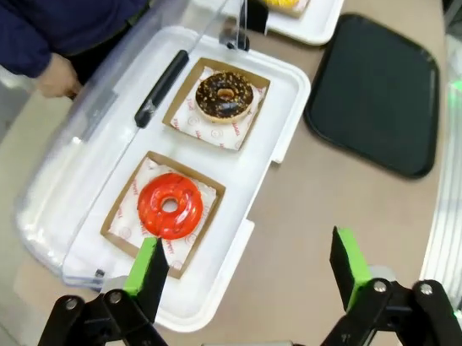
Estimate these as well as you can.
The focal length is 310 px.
On which side should I place a label so it sits over the shallow brown cardboard dish at column 118, row 242, right or left?
=> left
When packing a bag, which of the black tray at column 372, row 105 or the red donut at column 172, row 225 is the less bulky item to fit in?
=> the red donut
